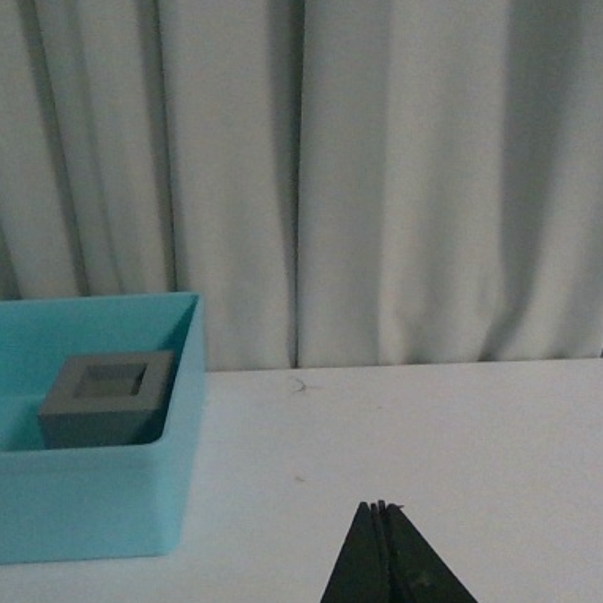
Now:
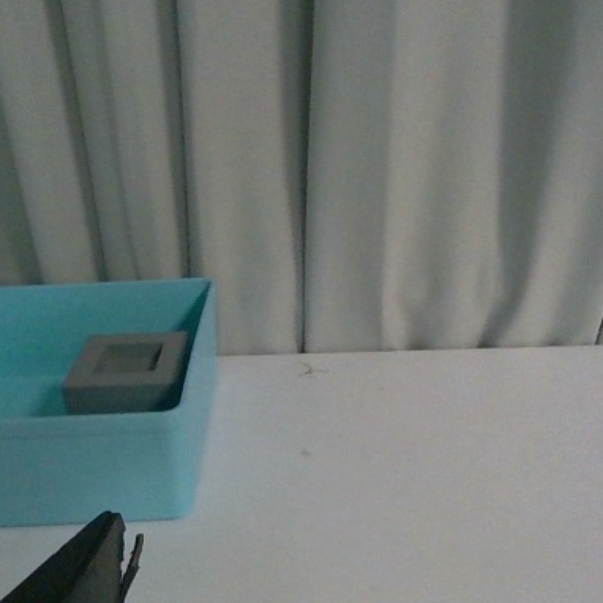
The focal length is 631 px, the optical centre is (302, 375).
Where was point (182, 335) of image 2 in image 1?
[167, 354]
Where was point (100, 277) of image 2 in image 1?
[81, 289]
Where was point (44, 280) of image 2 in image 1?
[22, 292]
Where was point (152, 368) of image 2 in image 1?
[135, 392]
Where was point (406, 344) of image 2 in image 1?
[404, 358]
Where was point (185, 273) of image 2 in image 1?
[171, 286]
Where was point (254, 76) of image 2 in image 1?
[242, 79]
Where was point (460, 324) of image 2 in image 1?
[460, 336]
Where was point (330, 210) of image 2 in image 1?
[324, 220]
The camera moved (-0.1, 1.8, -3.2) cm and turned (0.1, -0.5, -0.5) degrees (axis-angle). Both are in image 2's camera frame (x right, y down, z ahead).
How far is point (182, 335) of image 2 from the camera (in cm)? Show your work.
Same point in image 1: (167, 354)
Lens distortion: small
With the camera's turn undone = (167, 354) rotated by (-0.1, 0.5, 0.5) degrees = (173, 354)
Parallax in y = 354 - 335 = 19 px
Pixels from centre = 354 - 375 = -21 px
Depth = (focal length * move down - pixels from centre * move ahead) / parallax = (631 * 1.8 - (-21) * (-3.2)) / 19 = (1135.8 - 67.2) / 19 = 1068.6 / 19 = 56.2 cm
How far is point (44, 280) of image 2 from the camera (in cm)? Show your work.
Same point in image 1: (22, 292)
Lens distortion: small
With the camera's turn undone = (22, 292) rotated by (-0.1, 0.5, 0.5) degrees = (29, 291)
Parallax in x = 29 - 44 = -15 px
Pixels from centre = 29 - 302 = -273 px
Depth = (focal length * move right - pixels from centre * move ahead) / parallax = (631 * (-0.1) - (-273) * (-3.2)) / (-15) = (-63.1 - 873.6) / (-15) = -936.7 / (-15) = 62.4 cm
